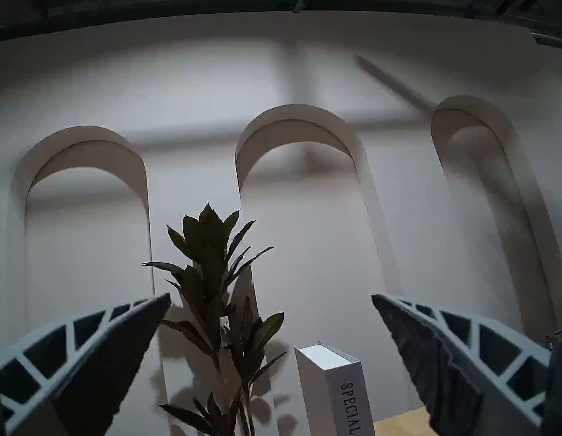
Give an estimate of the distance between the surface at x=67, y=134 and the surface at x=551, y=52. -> roughly 14.8 feet
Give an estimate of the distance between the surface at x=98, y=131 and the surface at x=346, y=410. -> roughly 6.5 feet
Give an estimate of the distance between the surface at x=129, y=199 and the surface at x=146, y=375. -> roughly 3.2 feet
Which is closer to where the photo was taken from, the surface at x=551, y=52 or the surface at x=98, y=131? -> the surface at x=98, y=131
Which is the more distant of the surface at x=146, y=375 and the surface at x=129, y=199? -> the surface at x=129, y=199
